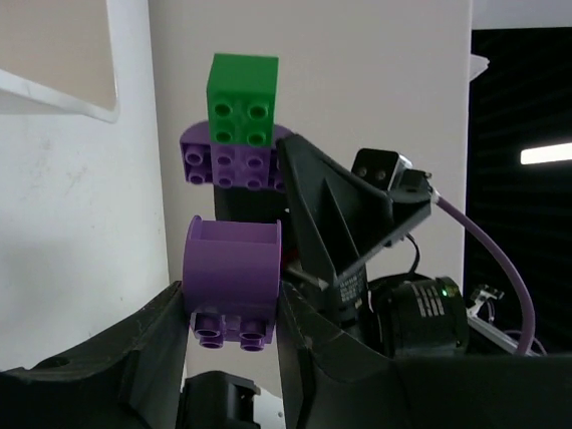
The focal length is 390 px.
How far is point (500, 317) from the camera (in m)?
3.63
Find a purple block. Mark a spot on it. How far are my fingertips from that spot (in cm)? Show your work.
Where the fingertips would meet: at (237, 289), depth ≈ 14.9 cm
Purple block: at (232, 258), depth ≈ 13.4 cm
Forward = object depth − fingertip depth = 13.4 − 14.9 = -1.5 cm
Right of the fingertips ≈ -0.1 cm
Down from the fingertips ≈ -1.2 cm
Total distance = √(forward² + right² + down²) = √((-1.5)² + (-0.1)² + (-1.2)²) = 1.9 cm
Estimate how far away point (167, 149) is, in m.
0.70
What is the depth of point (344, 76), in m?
0.68
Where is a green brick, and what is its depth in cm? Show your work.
Location: (243, 80)
Opposite edges: (236, 144), (244, 55)
Span in the image = √((244 − 236)² + (144 − 55)²) = 89 px
Actual span ≈ 4.2 cm
Distance = focal length × actual span / span in the image = 390 × 4.2 / 89 = 18.4 cm
